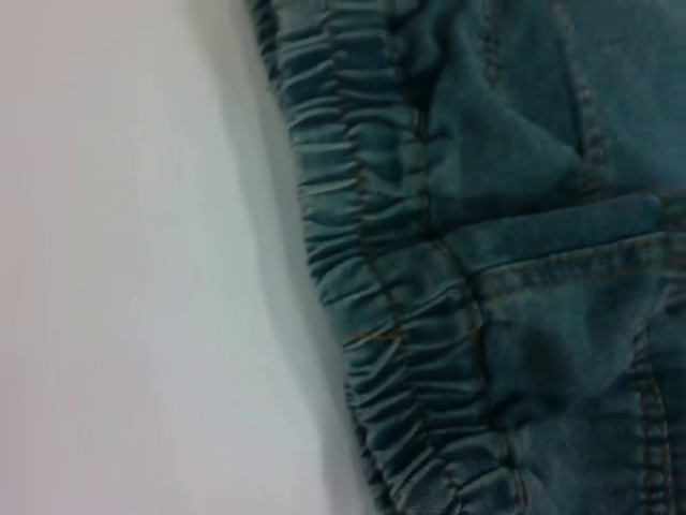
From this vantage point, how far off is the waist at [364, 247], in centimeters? 20.3 cm
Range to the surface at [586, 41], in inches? 10.4 in
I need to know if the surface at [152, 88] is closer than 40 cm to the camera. yes
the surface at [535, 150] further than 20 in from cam no
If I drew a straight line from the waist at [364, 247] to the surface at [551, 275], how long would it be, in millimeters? 61 mm
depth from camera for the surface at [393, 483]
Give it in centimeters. 19.6 cm
